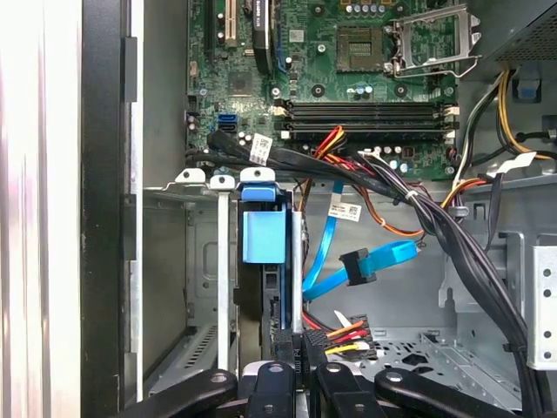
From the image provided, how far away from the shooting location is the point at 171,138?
26.9cm

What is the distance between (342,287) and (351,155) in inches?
5.14

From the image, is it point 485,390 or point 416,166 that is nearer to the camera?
point 485,390

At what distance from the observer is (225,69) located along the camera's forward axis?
317 millimetres

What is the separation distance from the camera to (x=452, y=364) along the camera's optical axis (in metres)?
0.26

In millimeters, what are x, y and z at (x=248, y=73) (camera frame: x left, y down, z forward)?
(26, -128, 316)

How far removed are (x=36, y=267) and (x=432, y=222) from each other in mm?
366

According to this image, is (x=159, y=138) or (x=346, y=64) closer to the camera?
(x=159, y=138)

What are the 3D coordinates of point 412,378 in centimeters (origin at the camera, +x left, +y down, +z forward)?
(-4.3, 5.2, 10.7)

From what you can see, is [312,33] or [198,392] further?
[312,33]

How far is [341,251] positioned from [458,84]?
19.1cm

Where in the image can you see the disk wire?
[347,329]

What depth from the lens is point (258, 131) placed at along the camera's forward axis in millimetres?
315

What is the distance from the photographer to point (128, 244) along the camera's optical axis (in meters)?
0.17

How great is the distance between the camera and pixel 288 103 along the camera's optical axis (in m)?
0.30

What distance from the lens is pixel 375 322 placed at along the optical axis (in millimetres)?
328

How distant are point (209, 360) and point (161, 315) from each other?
0.156 feet

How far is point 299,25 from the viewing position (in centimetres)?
31.7
